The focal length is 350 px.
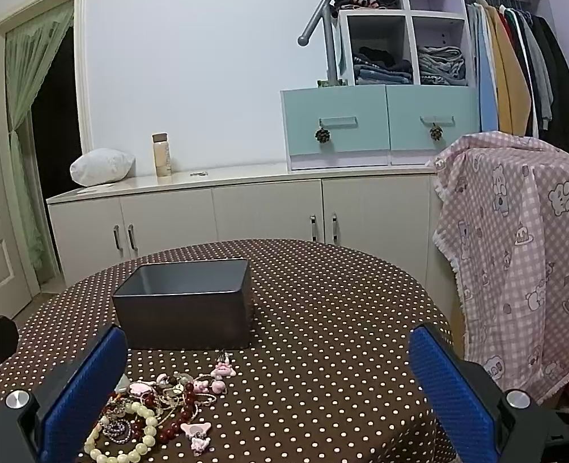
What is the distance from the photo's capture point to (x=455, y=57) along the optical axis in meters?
1.110

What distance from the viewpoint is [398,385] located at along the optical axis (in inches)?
10.74

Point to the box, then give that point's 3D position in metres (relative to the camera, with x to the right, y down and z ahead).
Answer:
[185,304], at (-0.097, 0.072, 0.331)

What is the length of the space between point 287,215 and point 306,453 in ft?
3.234

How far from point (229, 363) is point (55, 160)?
251.0 cm

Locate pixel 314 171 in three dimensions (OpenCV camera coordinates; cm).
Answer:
(10.2, -19.9, 115.4)

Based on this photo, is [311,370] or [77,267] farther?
[77,267]

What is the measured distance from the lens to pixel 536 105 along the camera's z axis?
99.7 cm

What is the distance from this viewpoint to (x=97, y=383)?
82 millimetres

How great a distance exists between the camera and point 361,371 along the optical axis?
0.980 ft

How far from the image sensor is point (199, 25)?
142.3 centimetres

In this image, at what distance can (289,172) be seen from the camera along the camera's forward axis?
1.178 meters

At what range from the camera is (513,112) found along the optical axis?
100.3cm

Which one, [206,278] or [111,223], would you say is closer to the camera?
[206,278]

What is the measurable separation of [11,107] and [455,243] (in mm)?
2705

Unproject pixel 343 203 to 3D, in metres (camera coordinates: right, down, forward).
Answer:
(0.196, -0.091, 1.149)

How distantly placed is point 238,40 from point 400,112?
82.2cm

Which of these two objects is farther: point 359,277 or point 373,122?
point 373,122
